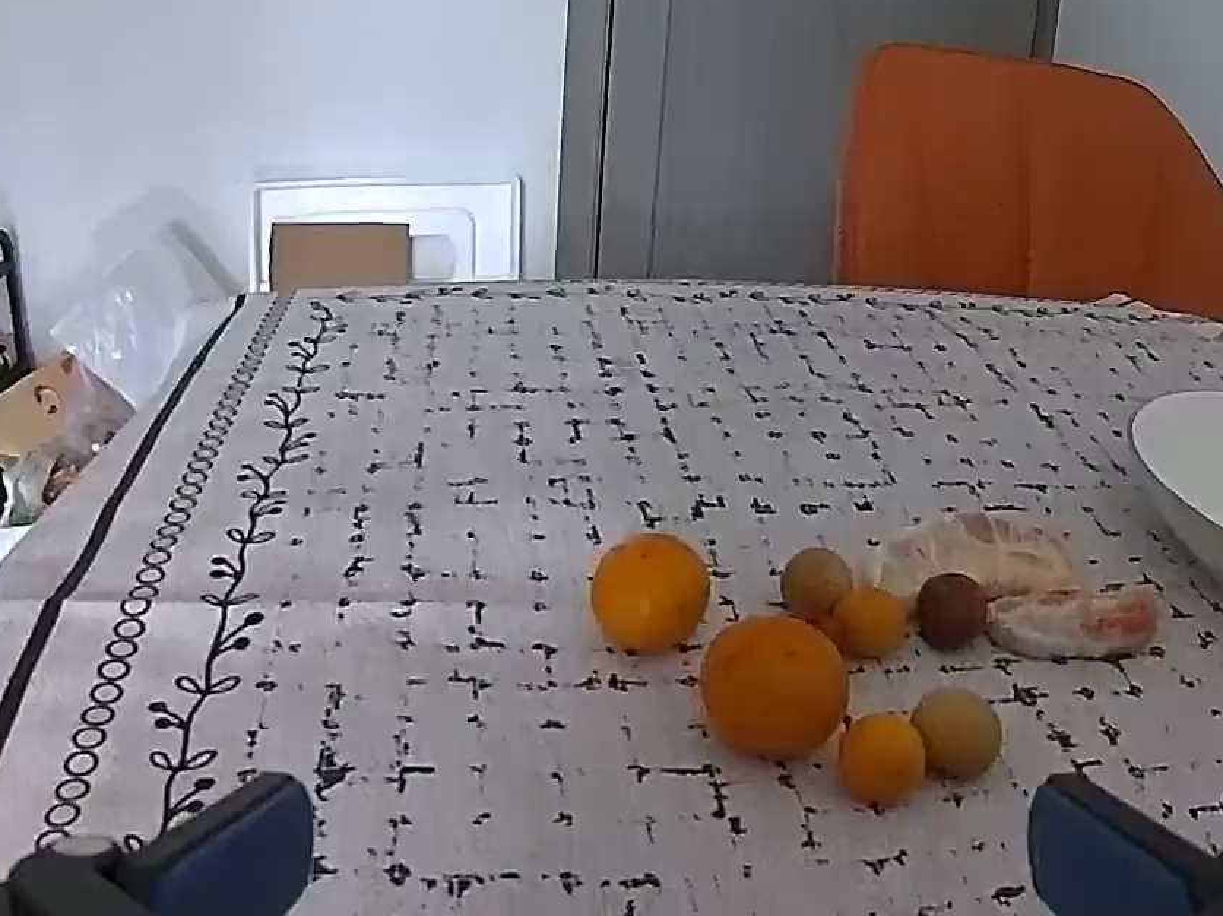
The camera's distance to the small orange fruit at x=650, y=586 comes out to 339 mm.
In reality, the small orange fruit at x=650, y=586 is 37 mm wide.
